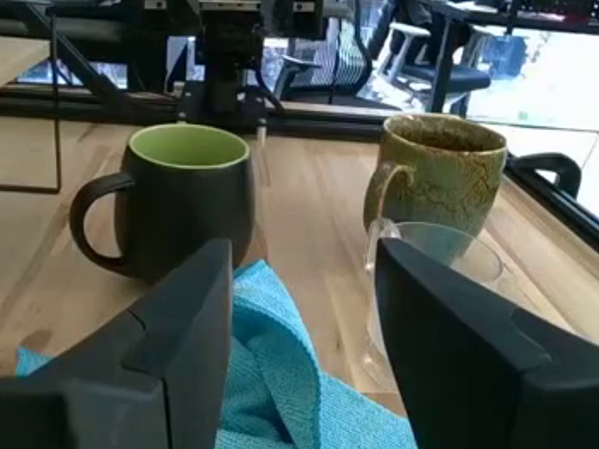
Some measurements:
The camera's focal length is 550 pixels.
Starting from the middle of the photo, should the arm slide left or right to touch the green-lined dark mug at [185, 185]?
left

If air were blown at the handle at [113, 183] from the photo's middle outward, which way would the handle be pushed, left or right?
left

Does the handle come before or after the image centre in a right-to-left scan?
after

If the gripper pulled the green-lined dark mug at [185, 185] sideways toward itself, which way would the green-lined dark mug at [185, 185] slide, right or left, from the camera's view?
right

